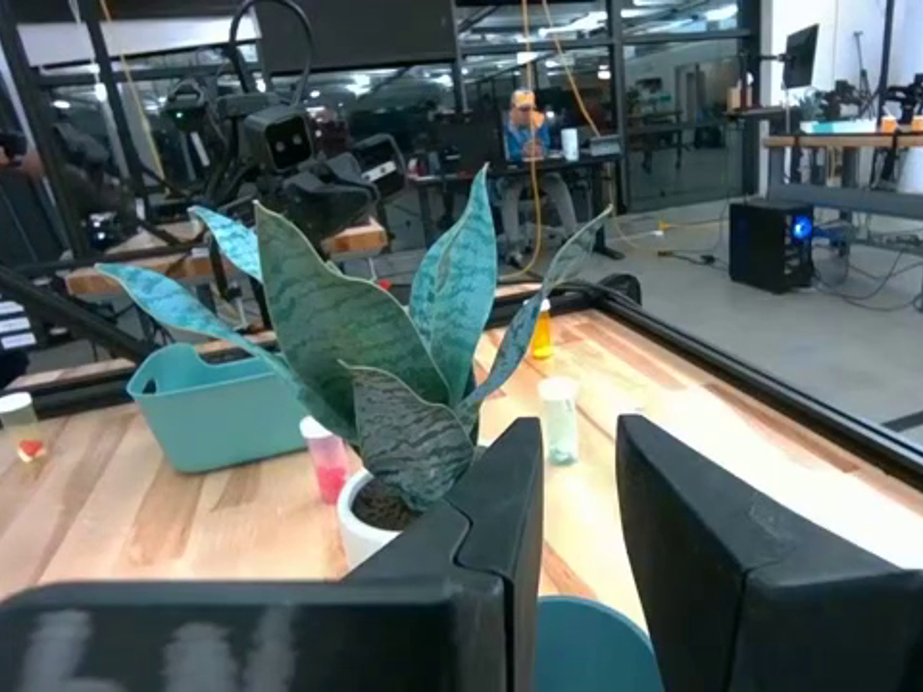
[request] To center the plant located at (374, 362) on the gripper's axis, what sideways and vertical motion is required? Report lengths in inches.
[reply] left: 2.8, down: 1.5
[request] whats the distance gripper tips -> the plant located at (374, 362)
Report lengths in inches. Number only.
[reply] 6.0
